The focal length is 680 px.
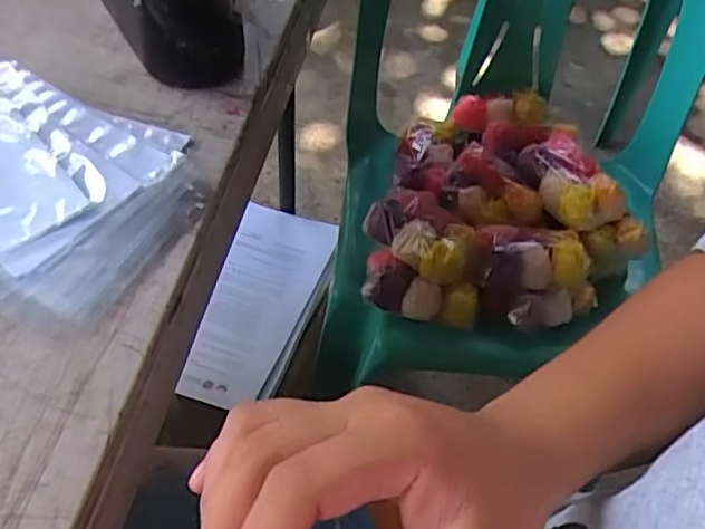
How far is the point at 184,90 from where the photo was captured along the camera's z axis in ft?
1.27

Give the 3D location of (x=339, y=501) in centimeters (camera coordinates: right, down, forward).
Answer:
(-0.4, 6.8, 19.6)

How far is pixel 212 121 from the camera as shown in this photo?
1.237 feet

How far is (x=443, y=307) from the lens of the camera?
2.218 feet

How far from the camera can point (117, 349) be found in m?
0.29

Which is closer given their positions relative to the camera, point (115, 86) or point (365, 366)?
point (115, 86)

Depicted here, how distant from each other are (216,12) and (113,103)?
7.7 cm

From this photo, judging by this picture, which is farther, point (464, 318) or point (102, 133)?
point (464, 318)

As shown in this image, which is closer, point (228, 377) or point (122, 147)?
point (122, 147)

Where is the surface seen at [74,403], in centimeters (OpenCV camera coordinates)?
(-11.2, 5.6, 27.4)

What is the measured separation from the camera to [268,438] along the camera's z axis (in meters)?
0.21

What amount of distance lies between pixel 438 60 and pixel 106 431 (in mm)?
1530

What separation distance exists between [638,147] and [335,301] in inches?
20.08

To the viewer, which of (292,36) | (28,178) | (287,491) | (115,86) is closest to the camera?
(287,491)

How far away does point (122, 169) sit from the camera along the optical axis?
1.091 ft

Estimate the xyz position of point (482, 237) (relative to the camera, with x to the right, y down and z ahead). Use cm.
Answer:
(12.9, -2.7, 67.9)

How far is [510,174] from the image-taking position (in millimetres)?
735

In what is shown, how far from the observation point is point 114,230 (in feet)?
1.04

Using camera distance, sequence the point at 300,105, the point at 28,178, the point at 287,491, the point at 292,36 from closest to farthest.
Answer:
the point at 287,491 → the point at 28,178 → the point at 292,36 → the point at 300,105

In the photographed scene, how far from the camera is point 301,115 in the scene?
146.3 cm

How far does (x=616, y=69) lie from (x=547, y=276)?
143.3cm

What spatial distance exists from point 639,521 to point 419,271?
447mm
